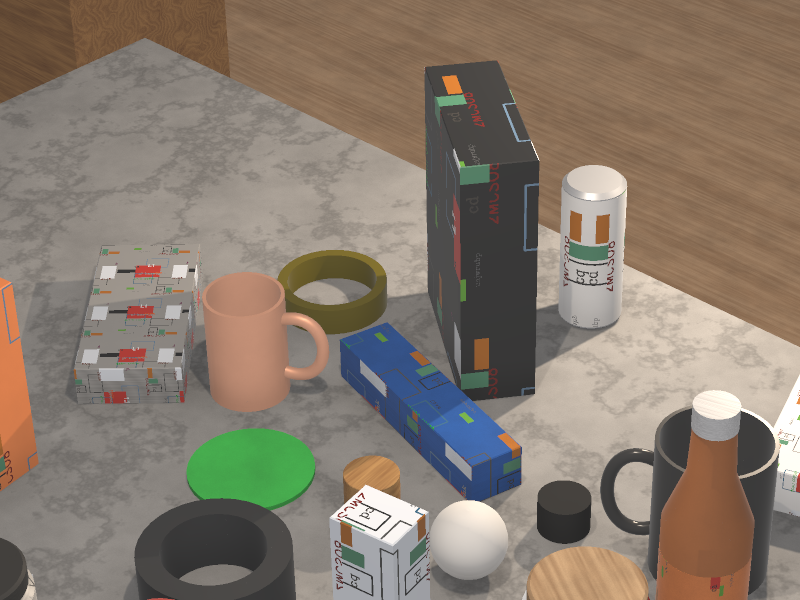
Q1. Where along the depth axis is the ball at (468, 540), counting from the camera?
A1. 1.50 m

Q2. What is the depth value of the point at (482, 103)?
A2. 1.66 m

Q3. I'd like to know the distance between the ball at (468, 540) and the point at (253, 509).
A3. 0.16 m

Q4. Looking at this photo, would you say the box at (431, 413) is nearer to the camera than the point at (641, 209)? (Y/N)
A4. Y

